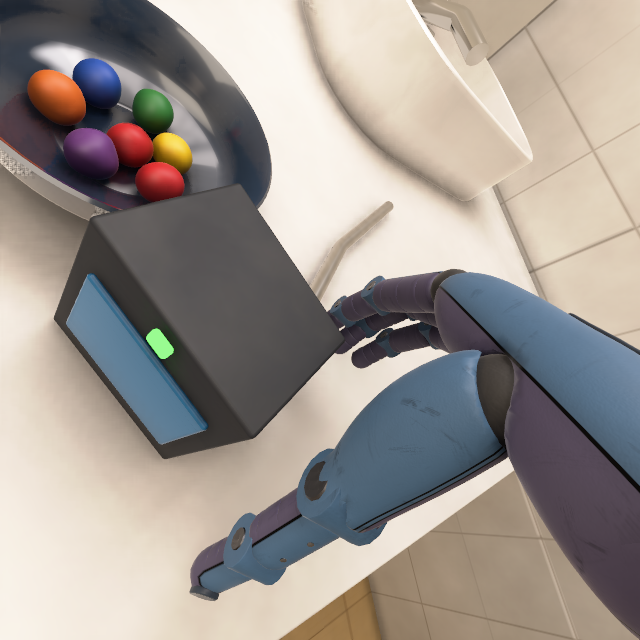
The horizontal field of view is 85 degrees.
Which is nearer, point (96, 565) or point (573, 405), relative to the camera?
point (573, 405)

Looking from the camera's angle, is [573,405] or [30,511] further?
[30,511]

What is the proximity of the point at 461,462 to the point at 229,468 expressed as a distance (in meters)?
0.155

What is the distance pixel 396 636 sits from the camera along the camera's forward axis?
1078mm

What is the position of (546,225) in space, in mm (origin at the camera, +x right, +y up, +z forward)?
(545, 227, 832)

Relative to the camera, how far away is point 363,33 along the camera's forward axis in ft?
1.391

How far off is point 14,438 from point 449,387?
6.85 inches

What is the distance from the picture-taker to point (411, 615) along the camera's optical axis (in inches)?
41.09

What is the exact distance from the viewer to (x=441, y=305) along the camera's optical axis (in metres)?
0.114

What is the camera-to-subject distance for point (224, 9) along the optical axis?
1.215 ft

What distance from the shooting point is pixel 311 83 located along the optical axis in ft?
1.454

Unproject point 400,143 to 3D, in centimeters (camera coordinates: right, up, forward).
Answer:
(11.7, 25.6, 50.1)

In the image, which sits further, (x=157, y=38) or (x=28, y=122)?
(x=157, y=38)

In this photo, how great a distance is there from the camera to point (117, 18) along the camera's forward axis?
21.8 centimetres

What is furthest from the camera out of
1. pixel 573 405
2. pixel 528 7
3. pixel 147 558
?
pixel 528 7

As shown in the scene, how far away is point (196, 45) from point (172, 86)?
0.032 meters

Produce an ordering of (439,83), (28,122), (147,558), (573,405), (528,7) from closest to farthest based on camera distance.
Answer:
1. (573,405)
2. (147,558)
3. (28,122)
4. (439,83)
5. (528,7)

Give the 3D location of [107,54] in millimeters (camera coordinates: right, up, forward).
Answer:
(-139, 173, 225)

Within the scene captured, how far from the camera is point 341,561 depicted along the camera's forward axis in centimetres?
22.5

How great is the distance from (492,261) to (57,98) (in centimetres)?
69.7

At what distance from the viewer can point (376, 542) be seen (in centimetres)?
25.0

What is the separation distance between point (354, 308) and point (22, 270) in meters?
0.167
